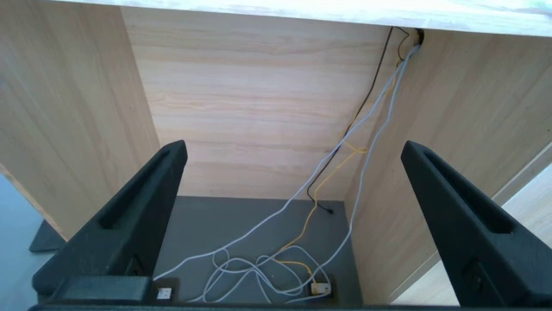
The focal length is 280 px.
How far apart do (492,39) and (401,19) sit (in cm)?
40.5

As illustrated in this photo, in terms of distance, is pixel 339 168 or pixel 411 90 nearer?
pixel 411 90

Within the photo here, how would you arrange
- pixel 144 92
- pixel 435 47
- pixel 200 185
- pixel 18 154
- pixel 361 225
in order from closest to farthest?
pixel 18 154
pixel 435 47
pixel 144 92
pixel 361 225
pixel 200 185

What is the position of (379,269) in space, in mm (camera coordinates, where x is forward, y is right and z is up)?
(922, 314, -333)

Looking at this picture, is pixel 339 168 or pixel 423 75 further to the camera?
pixel 339 168

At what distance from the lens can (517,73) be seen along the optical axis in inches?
18.78

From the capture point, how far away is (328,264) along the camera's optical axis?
1.095 m

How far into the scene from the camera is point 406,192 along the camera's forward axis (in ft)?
2.566

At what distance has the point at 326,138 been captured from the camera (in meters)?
1.018

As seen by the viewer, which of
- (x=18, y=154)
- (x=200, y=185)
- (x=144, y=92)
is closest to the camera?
(x=18, y=154)

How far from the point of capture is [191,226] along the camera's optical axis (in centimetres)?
114.6

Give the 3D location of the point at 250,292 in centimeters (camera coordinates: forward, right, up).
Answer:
(102.5, -9.6, -44.9)

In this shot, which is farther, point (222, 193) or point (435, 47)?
point (222, 193)

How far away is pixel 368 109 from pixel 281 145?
0.315 metres

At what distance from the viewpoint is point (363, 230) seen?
1.051 metres

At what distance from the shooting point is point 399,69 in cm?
80.0

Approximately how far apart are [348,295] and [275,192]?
0.470 metres

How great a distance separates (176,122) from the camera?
962mm

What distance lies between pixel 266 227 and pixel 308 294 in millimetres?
286

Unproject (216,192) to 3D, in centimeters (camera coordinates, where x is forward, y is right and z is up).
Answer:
(122.6, -25.8, -12.3)

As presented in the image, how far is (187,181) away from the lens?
1.175m

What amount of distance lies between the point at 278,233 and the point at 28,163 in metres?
0.839

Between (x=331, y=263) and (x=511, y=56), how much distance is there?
842 mm
